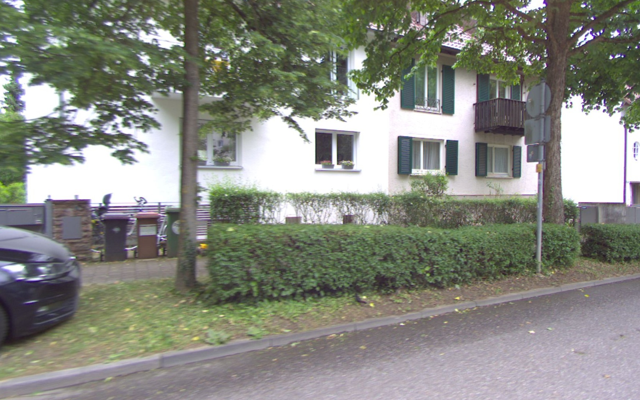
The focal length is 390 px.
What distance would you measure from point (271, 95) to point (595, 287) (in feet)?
19.8

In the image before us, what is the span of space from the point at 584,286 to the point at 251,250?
574cm

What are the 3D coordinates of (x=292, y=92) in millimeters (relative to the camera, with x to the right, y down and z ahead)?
(-326, -1254, 4774)

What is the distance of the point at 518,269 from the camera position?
21.9 feet

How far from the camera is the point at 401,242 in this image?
5.45m

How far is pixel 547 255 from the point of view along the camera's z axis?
290 inches

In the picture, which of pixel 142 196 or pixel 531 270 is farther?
pixel 142 196

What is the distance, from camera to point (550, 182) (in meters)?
7.92

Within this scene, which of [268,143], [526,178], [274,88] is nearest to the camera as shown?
[274,88]

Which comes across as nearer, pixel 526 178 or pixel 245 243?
pixel 245 243

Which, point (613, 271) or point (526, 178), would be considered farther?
point (526, 178)

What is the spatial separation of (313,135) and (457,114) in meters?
6.74

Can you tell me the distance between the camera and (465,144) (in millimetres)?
15837

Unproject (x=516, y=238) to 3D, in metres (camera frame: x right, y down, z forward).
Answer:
(3.38, 0.64, 6.53)

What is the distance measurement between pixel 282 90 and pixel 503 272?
4.85 metres

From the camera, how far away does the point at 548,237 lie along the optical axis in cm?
692

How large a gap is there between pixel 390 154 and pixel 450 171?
2872 millimetres

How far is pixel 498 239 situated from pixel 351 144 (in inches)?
310

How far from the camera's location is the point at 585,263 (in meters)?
7.48

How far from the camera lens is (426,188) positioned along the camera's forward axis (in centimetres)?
1355

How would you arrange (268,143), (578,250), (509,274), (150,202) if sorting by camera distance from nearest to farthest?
(509,274), (578,250), (150,202), (268,143)

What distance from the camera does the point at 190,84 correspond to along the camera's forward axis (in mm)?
4868

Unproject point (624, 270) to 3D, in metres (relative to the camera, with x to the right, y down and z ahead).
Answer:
(6.01, 1.35, 7.38)
